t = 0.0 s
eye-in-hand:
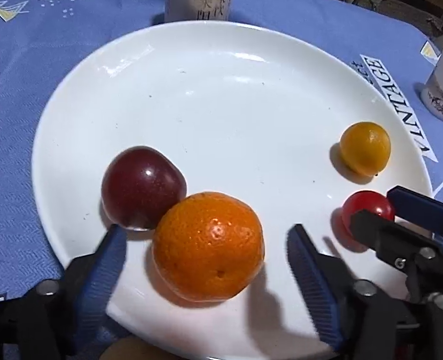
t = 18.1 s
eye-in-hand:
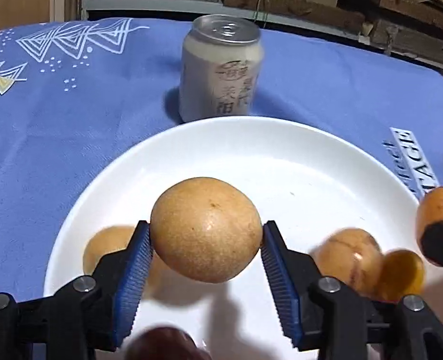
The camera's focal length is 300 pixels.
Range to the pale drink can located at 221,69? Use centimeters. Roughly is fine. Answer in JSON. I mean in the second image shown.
{"estimate_cm": 20}
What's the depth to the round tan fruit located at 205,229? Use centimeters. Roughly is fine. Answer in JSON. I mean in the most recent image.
{"estimate_cm": 10}
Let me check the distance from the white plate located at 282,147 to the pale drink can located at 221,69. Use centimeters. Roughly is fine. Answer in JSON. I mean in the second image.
{"estimate_cm": 8}
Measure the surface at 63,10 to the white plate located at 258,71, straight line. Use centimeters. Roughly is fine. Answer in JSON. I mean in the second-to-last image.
{"estimate_cm": 24}
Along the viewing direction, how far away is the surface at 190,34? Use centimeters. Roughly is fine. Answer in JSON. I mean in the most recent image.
{"estimate_cm": 20}
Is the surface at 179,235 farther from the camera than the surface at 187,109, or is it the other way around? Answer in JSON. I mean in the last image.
{"estimate": "surface at 187,109"}
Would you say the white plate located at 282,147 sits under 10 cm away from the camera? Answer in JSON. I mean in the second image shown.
{"estimate": false}
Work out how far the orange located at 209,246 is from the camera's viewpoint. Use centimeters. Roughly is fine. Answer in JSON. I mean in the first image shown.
{"estimate_cm": 10}
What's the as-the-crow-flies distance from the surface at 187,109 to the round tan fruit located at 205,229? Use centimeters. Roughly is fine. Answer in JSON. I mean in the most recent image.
{"estimate_cm": 16}
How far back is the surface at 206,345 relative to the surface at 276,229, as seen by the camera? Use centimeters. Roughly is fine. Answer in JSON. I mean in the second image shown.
{"estimate_cm": 3}
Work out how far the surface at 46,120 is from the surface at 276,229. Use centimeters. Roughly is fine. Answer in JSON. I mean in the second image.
{"estimate_cm": 23}
